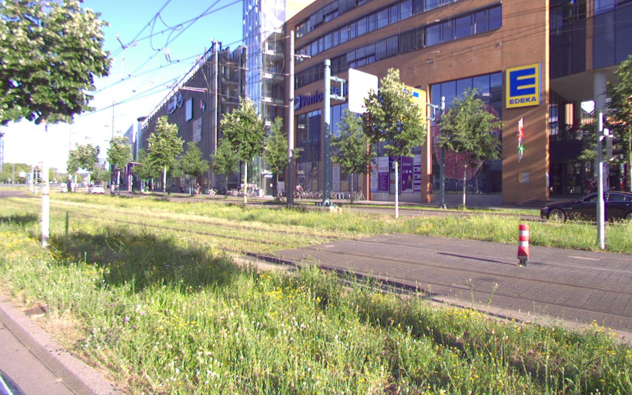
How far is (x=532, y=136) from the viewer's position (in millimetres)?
30807

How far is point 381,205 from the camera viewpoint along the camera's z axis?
3790 centimetres

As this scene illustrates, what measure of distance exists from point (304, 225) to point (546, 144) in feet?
71.5

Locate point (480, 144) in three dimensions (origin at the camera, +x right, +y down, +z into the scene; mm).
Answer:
(10630, -3309, 27051)

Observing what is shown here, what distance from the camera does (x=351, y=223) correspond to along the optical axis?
17.7 meters

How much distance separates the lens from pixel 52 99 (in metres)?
8.67

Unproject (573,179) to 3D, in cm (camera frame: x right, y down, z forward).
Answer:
(2094, -136, 3354)

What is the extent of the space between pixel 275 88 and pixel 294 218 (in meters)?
46.7

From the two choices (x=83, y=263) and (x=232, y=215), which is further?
(x=232, y=215)

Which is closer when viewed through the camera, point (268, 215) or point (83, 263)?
point (83, 263)

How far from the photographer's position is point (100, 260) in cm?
843

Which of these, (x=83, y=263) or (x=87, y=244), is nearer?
(x=83, y=263)

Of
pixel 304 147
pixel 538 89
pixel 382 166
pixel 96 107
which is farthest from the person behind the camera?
pixel 304 147

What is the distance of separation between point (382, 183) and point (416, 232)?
93.1ft

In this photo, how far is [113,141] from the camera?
138ft

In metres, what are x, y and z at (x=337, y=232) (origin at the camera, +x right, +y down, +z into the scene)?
(0.79, 1.18, 14.96)

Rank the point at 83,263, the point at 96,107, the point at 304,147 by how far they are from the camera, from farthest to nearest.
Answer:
the point at 304,147 > the point at 96,107 > the point at 83,263

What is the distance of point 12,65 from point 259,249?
20.9ft

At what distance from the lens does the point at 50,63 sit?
852 cm

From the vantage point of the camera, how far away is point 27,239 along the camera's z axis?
439 inches

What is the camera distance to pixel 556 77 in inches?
1278

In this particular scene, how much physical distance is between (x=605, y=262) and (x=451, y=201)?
2791cm

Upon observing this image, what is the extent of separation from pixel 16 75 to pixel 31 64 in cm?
87
